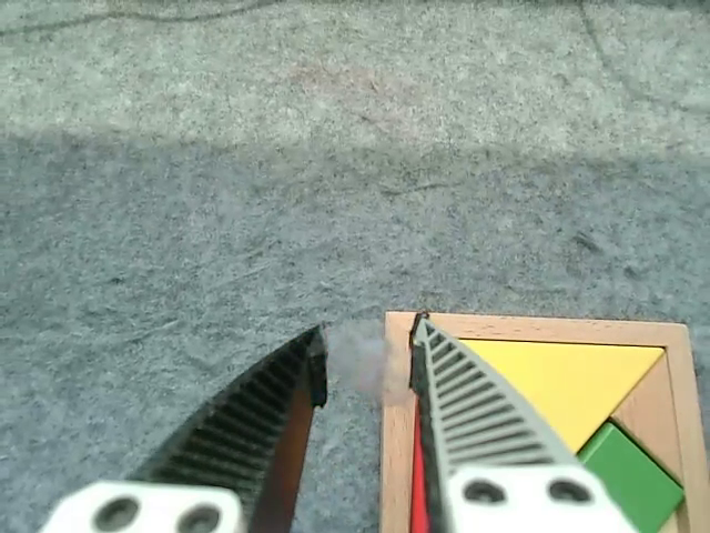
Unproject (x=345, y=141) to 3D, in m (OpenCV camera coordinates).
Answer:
(-0.004, -0.056, 0.229)

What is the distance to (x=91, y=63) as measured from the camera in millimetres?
238

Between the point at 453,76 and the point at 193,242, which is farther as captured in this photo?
the point at 453,76

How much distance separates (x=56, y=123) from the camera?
0.228m

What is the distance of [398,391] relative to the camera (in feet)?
0.621

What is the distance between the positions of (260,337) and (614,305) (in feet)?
0.482

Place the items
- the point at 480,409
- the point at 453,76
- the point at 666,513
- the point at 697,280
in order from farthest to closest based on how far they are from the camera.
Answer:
the point at 453,76
the point at 697,280
the point at 666,513
the point at 480,409

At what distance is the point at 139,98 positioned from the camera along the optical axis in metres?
0.233

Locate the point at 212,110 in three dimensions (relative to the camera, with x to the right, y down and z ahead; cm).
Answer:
(-6.6, -7.1, 23.2)

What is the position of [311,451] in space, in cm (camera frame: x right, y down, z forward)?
(-1.7, 7.1, 19.1)

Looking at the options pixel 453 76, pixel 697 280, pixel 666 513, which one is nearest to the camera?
pixel 666 513

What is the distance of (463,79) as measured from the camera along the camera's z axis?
0.240m

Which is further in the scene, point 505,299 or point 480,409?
point 505,299

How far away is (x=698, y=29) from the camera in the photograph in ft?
0.828

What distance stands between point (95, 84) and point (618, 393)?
0.855 feet

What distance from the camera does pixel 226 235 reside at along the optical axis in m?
0.214

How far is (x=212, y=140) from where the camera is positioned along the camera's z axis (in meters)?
0.227

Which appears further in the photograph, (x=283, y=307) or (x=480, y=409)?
(x=283, y=307)

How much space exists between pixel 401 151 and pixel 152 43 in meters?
0.131

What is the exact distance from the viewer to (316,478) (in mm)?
188

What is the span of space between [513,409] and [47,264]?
0.198 metres

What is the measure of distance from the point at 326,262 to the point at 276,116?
2.94 inches

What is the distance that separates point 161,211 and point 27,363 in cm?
7.9
